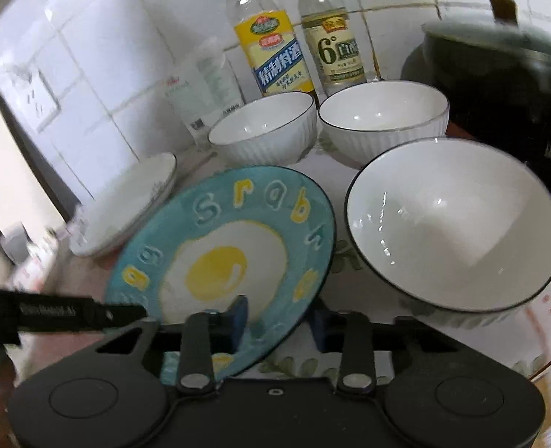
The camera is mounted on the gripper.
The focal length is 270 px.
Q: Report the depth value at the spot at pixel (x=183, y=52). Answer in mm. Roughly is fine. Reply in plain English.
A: 341 mm.
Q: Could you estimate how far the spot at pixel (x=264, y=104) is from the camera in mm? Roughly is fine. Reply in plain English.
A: That's 307 mm.
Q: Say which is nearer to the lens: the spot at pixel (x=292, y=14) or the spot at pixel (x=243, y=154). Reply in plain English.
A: The spot at pixel (x=243, y=154) is the nearer one.
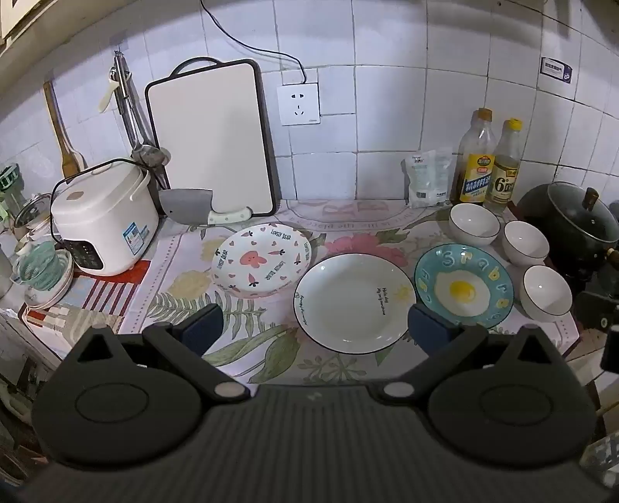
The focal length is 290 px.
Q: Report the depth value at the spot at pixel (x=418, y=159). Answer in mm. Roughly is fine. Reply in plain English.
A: 601 mm.
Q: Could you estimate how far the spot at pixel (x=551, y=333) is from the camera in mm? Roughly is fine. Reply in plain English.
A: That's 373 mm.
